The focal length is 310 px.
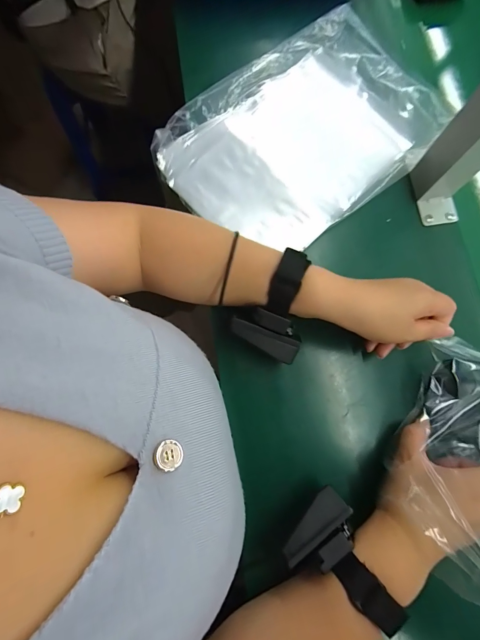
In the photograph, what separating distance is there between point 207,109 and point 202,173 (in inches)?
3.81

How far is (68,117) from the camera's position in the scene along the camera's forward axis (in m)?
0.876

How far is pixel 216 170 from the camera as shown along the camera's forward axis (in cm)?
37.5

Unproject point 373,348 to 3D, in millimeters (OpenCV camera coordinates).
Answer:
(133, 28, 319)

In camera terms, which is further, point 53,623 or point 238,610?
point 238,610

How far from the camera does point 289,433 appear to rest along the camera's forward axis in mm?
326

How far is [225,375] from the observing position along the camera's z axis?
0.350 meters

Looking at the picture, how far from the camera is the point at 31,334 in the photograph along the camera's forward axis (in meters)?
0.165

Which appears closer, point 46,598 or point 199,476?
point 46,598

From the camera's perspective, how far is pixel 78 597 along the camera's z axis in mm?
141

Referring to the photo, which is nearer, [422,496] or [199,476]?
[199,476]

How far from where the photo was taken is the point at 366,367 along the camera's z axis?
13.74 inches

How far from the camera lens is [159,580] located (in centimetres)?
16.3

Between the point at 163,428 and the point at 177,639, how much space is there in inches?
4.38

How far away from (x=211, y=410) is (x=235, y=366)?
129 millimetres

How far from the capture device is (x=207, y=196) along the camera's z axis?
0.371 m

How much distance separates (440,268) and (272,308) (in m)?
0.229

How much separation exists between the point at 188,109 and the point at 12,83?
0.785 meters

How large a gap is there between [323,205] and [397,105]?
169mm

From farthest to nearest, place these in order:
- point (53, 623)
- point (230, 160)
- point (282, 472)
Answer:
point (230, 160), point (282, 472), point (53, 623)

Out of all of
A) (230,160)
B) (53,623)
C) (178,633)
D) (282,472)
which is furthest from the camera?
(230,160)

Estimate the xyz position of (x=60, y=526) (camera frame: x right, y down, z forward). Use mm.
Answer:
(-92, 105, 157)

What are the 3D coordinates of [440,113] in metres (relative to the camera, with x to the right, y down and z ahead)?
(0.235, -0.242, 0.378)
